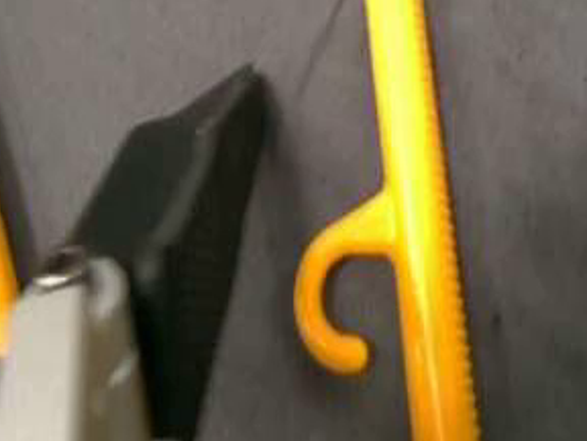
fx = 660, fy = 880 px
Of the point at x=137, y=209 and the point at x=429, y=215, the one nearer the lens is the point at x=137, y=209.
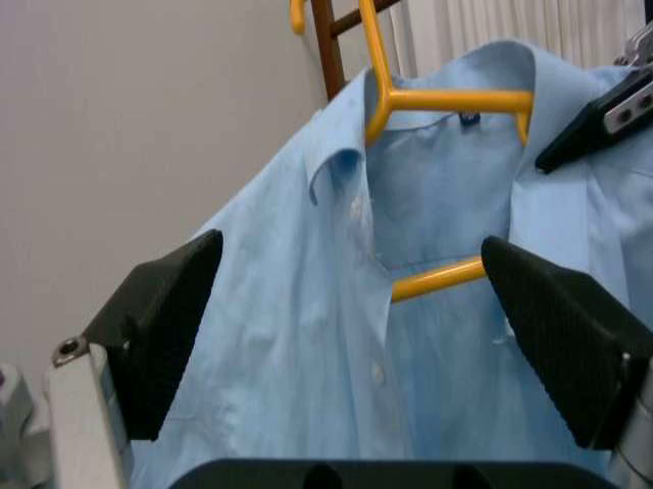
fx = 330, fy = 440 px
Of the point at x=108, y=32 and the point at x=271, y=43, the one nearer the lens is the point at x=108, y=32.
